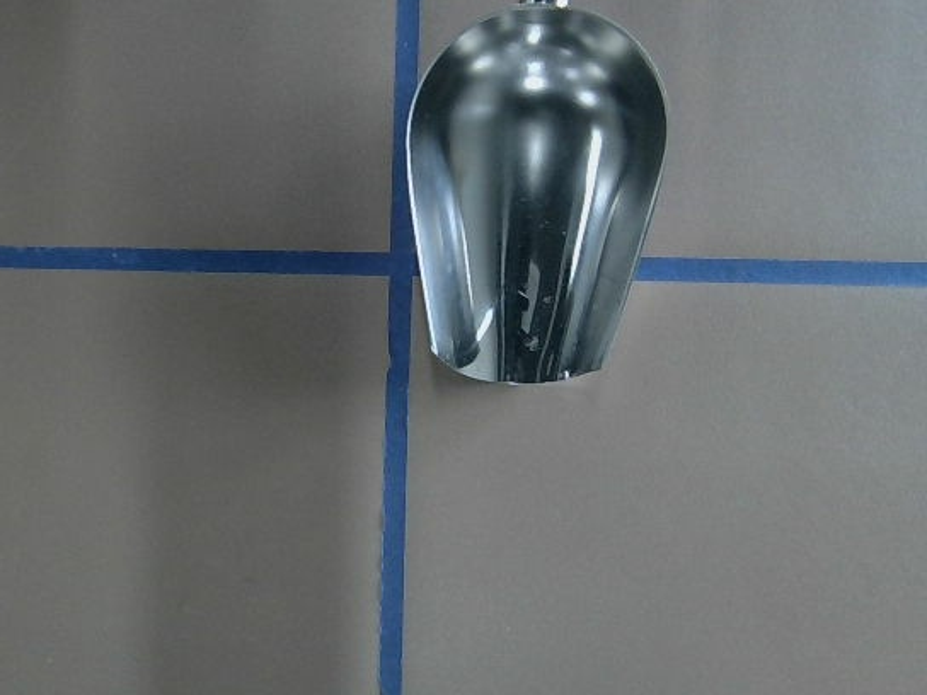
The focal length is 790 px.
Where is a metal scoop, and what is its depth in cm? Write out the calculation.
Position in the image: (539, 198)
Edge pixels: (406, 137), (665, 137)
Span in pixels = 665 - 406 = 259 px
Real span ≈ 10.2 cm
Distance = focal length × real span / span in pixels = 790 × 10.2 / 259 = 31.1 cm
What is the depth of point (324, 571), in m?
0.35
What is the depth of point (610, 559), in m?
0.34
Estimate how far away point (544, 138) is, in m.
0.31
